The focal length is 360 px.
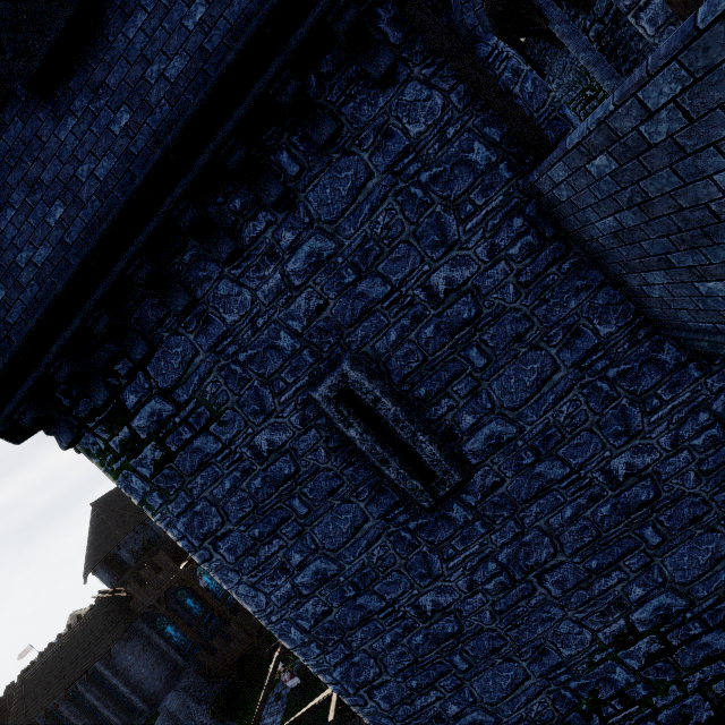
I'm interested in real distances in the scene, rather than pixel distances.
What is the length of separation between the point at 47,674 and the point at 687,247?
48.3 metres

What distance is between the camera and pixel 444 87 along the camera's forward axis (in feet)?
14.6

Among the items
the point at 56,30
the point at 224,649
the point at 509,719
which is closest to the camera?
the point at 56,30

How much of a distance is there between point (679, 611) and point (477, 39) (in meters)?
8.16

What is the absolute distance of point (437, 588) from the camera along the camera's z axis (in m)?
5.62

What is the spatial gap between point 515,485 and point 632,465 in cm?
156

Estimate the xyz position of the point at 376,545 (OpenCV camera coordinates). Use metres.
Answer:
(0.22, 2.83, 5.61)

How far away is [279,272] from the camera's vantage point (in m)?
5.06

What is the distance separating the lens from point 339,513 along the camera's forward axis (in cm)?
559

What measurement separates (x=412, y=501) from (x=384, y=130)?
508cm

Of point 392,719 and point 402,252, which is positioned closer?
point 402,252

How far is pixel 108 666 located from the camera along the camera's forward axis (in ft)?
93.0

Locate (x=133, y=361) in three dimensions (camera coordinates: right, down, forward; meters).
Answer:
(-3.51, -0.01, 5.54)

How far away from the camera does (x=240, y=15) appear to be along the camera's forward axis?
13.6 feet

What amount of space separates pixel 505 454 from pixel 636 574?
8.53 feet

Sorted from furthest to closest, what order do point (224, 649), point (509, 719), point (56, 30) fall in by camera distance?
point (224, 649) → point (509, 719) → point (56, 30)

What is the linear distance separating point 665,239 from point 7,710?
61.2m

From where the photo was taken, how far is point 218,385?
545 cm

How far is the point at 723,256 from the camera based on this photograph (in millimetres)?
2881

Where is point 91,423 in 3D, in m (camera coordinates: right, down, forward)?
(-4.34, 0.97, 5.80)

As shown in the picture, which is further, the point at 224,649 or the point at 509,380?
the point at 224,649

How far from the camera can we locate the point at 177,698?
90.8ft

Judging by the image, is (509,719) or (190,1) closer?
(190,1)
